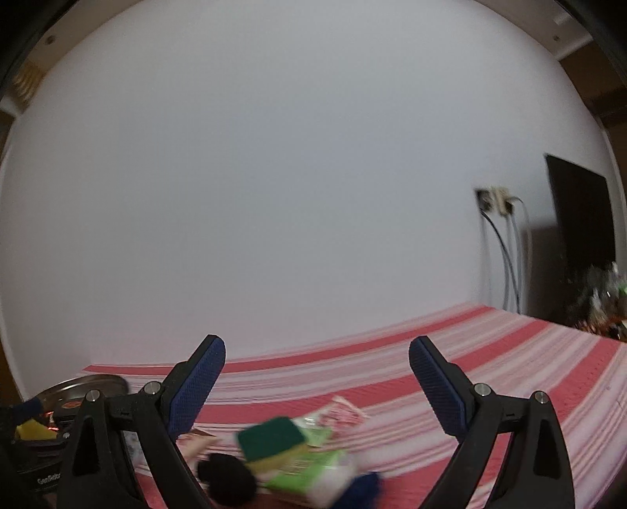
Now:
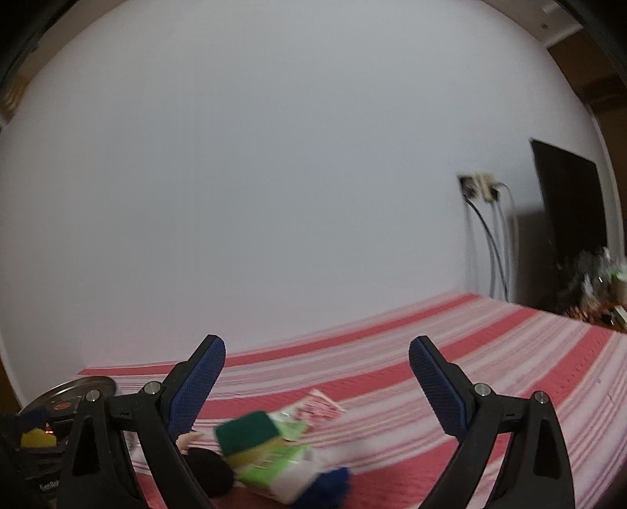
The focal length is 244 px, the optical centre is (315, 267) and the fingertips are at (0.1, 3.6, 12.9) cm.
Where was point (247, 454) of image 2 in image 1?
[272, 460]
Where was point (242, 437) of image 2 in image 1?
[265, 443]
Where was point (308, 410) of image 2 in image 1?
[332, 416]
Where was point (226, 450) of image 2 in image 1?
[249, 456]
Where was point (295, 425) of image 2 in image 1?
[320, 431]
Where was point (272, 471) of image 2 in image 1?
[306, 477]
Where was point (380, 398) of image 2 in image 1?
[402, 405]
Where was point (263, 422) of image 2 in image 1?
[286, 428]
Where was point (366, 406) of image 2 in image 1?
[389, 413]
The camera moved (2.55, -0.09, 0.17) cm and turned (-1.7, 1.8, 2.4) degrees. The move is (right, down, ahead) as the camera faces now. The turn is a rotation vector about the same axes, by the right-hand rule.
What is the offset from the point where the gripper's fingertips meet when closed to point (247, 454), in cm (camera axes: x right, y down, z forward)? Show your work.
In image 1: (272, 460)
Lens distortion: too large to triangulate
Depth by eye ≈ 15.5 cm
Right of the camera ≈ -5.8 cm
Down from the camera ≈ 15.9 cm
From the fingertips = (right, down, depth) − fingertips = (-5.8, 15.9, 15.5) − (0.1, 3.6, 12.9) = (-5.9, 12.3, 2.6) cm
If I closed now, would that point be between the fingertips? no
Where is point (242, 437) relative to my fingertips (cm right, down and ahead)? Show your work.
In image 1: (265, 443)
Lens distortion: too large to triangulate
Depth by eye ≈ 17.7 cm
Right of the camera ≈ -6.8 cm
Down from the camera ≈ 15.7 cm
From the fingertips = (right, down, depth) − fingertips = (-6.8, 15.7, 17.7) − (0.1, 3.6, 12.9) = (-6.9, 12.1, 4.8) cm
If I closed now, would that point be between the fingertips? no
